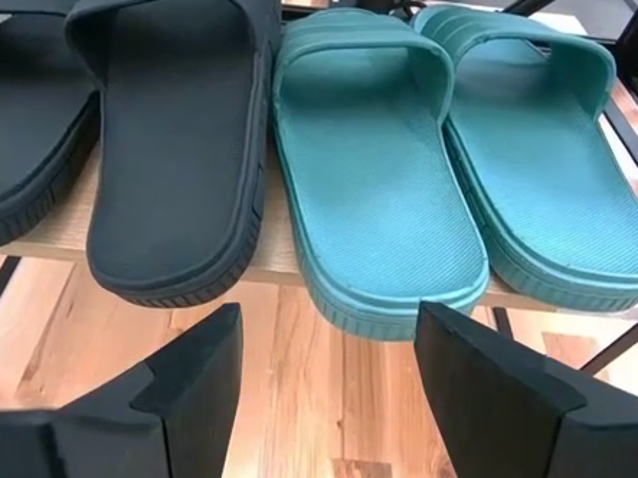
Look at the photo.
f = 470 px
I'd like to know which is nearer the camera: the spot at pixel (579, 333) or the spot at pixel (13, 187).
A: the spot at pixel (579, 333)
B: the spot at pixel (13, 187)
B
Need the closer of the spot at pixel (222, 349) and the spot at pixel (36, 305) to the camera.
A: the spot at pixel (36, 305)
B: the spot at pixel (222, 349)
B
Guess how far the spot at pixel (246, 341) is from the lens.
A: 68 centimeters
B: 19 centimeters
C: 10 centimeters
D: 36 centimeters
D
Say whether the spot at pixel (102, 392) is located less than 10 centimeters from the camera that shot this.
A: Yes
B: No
A
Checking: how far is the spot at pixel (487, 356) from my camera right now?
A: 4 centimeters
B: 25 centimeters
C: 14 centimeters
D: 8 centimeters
D
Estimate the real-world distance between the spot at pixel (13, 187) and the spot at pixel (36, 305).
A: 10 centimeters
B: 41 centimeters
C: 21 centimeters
C
